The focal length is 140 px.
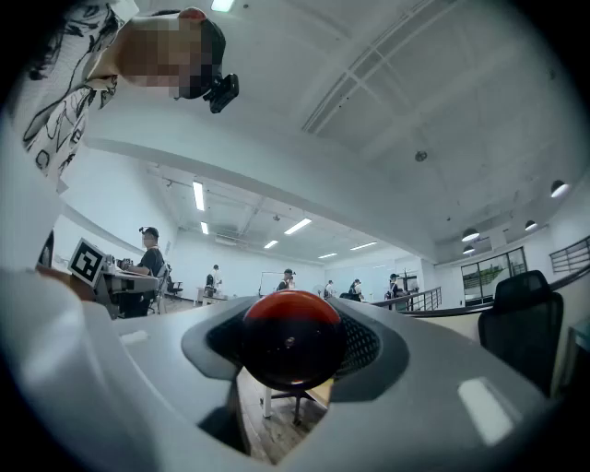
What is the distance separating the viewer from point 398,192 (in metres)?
3.181

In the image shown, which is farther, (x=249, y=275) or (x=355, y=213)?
(x=249, y=275)

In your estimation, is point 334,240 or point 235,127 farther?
point 334,240

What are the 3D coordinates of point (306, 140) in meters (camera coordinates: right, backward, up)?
(0.165, -1.902, 1.383)

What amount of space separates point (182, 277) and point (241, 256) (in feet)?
9.285

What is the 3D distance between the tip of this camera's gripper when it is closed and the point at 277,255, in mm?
6787

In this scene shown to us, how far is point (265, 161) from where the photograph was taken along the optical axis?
1396 millimetres

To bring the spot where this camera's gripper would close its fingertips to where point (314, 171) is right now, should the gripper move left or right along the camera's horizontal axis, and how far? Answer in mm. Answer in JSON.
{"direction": "right", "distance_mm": 263}

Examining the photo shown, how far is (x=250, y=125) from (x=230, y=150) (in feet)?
1.884

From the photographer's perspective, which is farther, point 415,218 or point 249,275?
point 249,275

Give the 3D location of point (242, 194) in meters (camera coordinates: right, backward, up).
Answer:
(-1.439, -3.597, 0.988)

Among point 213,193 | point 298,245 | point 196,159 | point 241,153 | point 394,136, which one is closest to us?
point 196,159

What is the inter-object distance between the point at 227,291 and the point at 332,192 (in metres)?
6.004

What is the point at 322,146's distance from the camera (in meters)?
2.054

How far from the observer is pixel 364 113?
1.660 m

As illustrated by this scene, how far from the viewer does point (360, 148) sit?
2.273 m

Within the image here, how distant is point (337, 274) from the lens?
245.48 inches

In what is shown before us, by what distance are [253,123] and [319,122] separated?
0.964 m

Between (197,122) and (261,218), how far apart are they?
3894 millimetres

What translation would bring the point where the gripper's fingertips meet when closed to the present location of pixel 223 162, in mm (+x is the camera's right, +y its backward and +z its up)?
(-669, -1037, 695)

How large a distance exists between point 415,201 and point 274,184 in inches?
169.00

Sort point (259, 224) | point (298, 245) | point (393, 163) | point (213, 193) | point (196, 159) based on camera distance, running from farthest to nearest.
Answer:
point (298, 245), point (259, 224), point (213, 193), point (393, 163), point (196, 159)

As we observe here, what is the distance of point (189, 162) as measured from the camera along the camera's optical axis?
3.347 ft

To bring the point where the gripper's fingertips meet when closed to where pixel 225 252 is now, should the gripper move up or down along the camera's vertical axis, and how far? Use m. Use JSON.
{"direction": "down", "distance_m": 0.916}

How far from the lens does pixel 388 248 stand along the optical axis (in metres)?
5.086

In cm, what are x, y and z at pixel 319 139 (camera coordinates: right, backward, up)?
(39.7, -207.0, 153.3)

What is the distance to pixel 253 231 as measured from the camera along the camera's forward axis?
6079 millimetres
